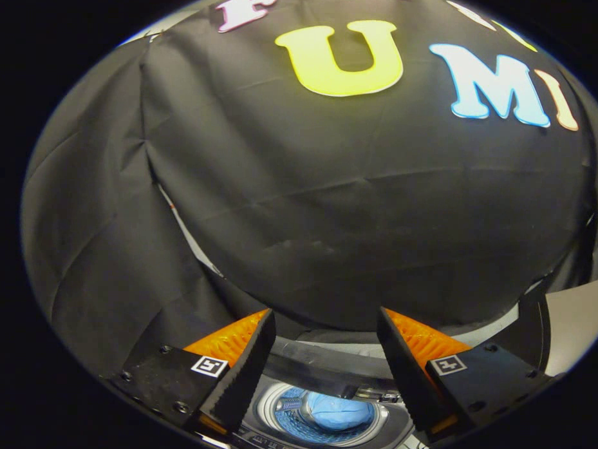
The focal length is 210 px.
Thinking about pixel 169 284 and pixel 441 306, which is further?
pixel 441 306

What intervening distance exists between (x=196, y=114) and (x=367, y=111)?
0.478 m

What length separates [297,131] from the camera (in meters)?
0.524

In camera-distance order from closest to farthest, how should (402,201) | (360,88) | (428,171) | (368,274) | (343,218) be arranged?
(360,88)
(428,171)
(402,201)
(343,218)
(368,274)

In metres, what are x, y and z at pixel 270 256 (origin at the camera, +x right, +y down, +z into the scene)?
(-0.102, 0.129, 0.735)

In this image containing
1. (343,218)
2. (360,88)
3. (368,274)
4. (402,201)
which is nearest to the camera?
(360,88)

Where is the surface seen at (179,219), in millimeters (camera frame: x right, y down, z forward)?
(-401, -21, 623)

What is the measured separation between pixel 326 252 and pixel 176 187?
557 millimetres

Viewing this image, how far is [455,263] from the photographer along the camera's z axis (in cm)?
61.3

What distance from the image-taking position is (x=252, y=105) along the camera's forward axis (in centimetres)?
48.5

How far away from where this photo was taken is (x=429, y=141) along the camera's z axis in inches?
17.75

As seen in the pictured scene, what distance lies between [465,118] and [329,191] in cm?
48.2

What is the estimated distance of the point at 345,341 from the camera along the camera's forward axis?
3.138 ft

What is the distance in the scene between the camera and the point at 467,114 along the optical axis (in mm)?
358

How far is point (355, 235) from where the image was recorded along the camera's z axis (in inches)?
26.17

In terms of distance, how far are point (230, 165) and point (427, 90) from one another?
1.963 ft

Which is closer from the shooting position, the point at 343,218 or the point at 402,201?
the point at 402,201

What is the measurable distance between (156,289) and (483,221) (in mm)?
1122

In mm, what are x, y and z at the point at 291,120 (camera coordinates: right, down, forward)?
(-31, -322, 510)

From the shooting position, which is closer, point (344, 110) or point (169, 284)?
point (344, 110)

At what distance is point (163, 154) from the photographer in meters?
0.515

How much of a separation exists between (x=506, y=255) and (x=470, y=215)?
0.307 metres

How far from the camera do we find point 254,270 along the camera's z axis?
0.766 metres
